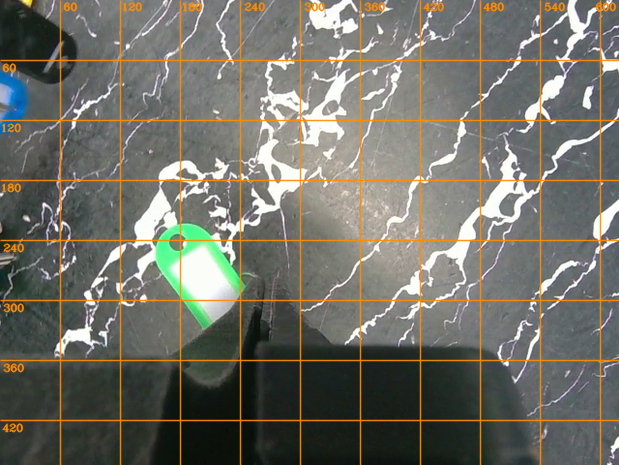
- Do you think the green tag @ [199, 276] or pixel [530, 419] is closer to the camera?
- Going with the green tag @ [199, 276].
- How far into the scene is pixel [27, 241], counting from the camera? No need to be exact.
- 0.21 metres, roughly.
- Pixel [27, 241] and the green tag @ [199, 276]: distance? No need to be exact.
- About 0.12 metres, straight-line.
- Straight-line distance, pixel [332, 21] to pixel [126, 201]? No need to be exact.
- roughly 0.14 metres
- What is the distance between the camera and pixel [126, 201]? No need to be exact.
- Looks like 0.21 metres.
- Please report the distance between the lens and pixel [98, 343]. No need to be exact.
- 0.21 metres or so.
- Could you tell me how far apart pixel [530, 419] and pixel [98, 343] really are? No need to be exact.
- Somewhere around 0.24 metres.
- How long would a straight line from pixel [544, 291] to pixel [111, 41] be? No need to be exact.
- About 0.26 metres, straight-line.
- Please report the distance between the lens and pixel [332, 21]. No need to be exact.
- Around 0.21 metres.
